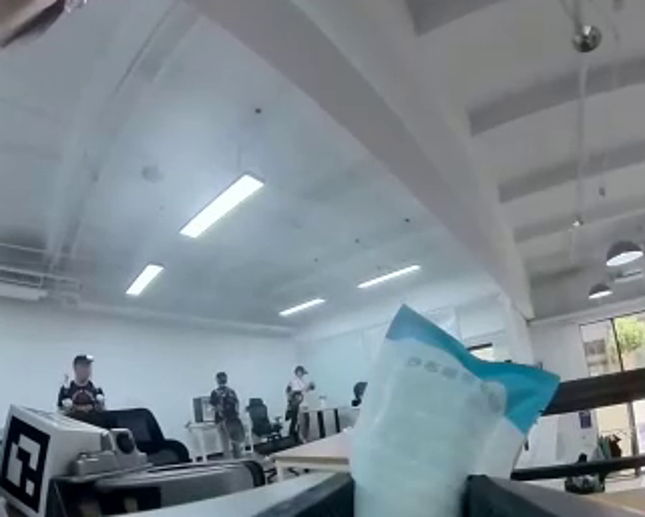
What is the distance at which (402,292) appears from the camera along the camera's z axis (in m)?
6.666

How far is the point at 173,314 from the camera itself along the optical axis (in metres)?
6.101

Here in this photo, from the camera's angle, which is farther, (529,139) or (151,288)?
(151,288)

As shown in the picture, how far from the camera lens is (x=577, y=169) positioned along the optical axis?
3.461m

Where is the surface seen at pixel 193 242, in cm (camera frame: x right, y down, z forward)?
(-213.7, -30.7, 523.2)

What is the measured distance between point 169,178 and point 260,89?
1668 mm

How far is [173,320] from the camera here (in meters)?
6.220

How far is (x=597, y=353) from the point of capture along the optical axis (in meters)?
5.154

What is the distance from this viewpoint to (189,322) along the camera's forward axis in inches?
252.31

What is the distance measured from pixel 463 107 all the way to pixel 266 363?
6531 millimetres

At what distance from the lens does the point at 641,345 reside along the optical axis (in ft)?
14.662

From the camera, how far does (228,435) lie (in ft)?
17.076

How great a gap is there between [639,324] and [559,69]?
21.835 ft

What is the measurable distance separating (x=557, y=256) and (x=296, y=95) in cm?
625.0

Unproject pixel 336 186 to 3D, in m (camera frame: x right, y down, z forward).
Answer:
(0.174, -1.007, 4.346)

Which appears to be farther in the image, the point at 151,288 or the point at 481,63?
the point at 151,288

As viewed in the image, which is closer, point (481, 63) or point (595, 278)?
point (481, 63)

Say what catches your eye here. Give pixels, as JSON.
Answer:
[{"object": "packet", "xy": [431, 419]}]
